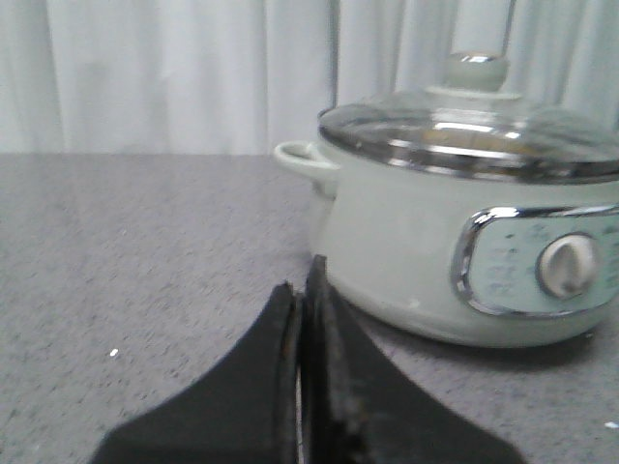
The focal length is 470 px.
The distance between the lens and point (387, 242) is 312 mm.
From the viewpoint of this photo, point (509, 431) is 270 mm away.
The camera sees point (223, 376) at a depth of 76 mm.
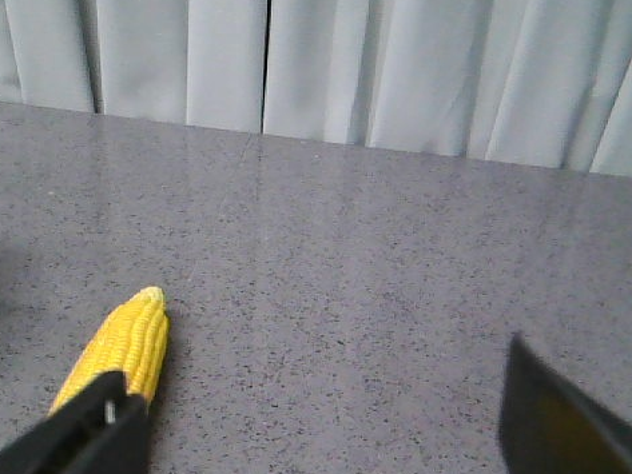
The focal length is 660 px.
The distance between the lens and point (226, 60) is 747 mm.
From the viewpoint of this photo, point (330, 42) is 733 mm away.
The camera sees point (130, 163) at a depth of 684 mm.
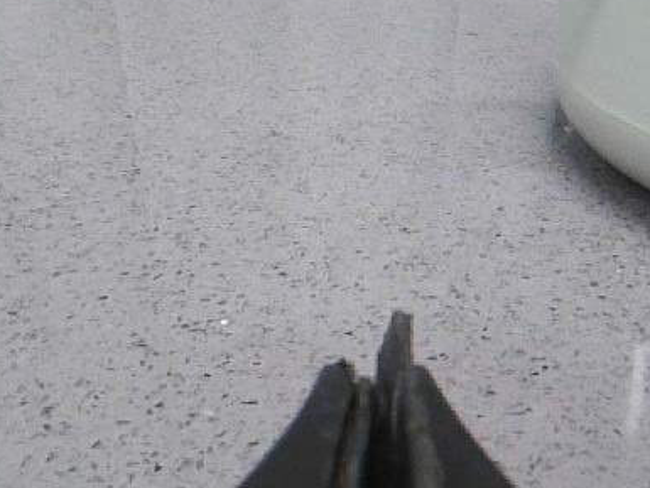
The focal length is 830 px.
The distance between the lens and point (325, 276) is 267 mm.
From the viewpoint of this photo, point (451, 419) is 104 mm away.
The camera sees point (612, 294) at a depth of 258 mm.
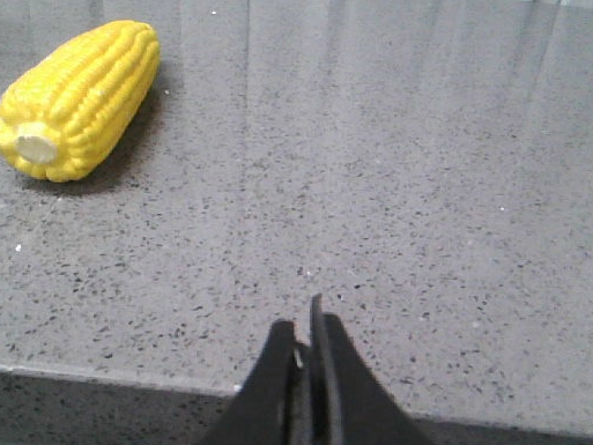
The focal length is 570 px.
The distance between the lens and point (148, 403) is 182 mm.
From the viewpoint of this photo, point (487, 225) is 272 mm away.
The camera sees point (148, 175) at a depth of 285 mm.
